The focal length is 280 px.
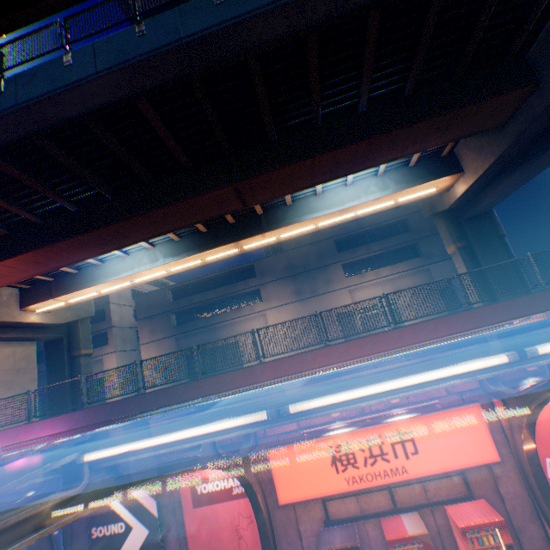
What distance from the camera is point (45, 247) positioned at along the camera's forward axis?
38.1 ft

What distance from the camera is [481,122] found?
10883 mm

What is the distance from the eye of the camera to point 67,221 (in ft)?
38.3

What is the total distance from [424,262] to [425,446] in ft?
81.8

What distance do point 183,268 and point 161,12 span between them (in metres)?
17.2

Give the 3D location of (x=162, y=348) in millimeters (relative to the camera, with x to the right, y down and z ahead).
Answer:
(-13177, 8633, 32312)

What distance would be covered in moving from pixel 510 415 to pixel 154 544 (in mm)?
11494

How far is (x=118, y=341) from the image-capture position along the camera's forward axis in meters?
33.7

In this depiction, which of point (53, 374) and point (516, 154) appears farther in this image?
point (53, 374)

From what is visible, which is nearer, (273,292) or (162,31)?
(162,31)

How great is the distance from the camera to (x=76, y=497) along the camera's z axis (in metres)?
2.90

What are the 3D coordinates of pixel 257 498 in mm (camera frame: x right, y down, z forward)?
(-481, 6112, 7508)

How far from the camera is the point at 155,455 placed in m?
9.74

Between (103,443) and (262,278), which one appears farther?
(262,278)

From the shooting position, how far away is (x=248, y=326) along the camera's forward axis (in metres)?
31.4

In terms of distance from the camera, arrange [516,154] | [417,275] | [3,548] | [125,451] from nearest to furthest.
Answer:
[3,548], [125,451], [516,154], [417,275]

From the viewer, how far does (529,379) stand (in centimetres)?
841

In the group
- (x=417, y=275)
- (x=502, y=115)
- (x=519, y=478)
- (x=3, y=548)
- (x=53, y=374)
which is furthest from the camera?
(x=417, y=275)

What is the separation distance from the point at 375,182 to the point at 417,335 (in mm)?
9585

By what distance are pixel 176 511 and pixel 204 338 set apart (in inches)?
913

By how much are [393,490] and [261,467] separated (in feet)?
13.5

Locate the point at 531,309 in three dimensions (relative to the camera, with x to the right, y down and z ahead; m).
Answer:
(8.21, 1.11, 8.80)

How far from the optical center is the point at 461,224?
18.7 m
